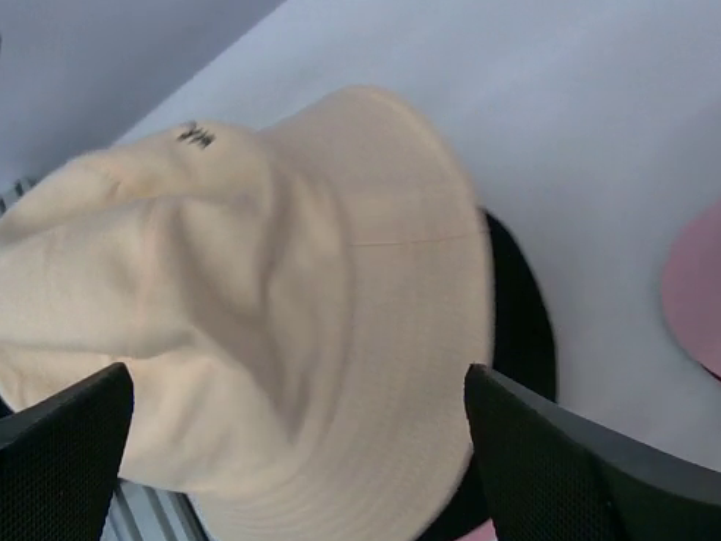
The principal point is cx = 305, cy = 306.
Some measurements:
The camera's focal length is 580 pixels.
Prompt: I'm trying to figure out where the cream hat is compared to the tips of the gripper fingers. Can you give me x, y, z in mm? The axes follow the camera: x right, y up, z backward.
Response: -7, 28, -87

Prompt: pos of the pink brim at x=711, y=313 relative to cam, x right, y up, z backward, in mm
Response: 273, -5, -382

